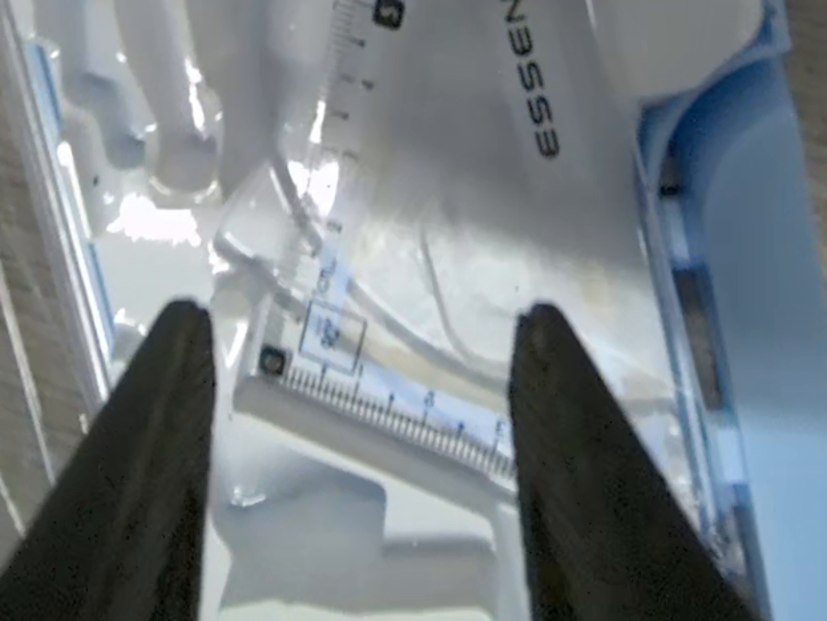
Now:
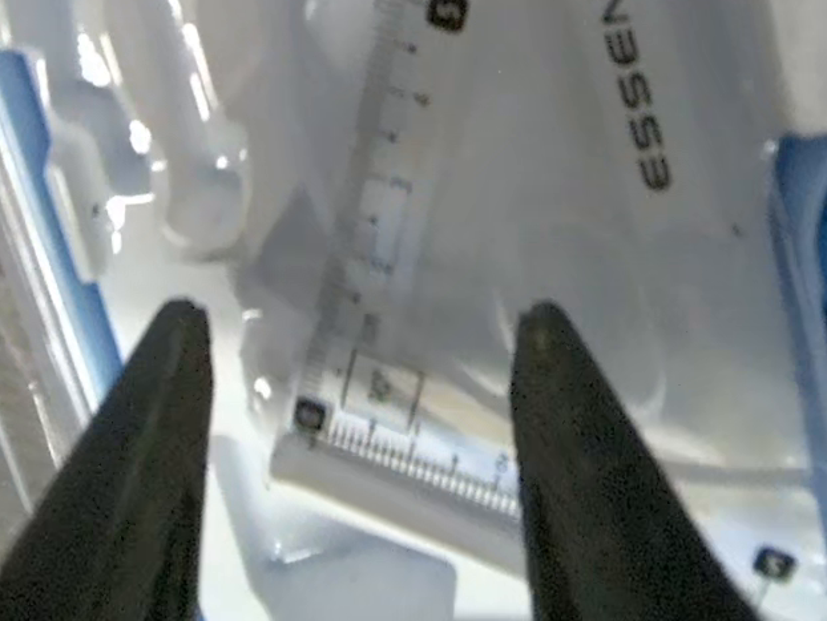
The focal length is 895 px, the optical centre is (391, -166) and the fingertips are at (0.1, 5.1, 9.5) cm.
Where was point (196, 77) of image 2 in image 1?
[183, 61]
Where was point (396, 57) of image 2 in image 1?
[349, 50]
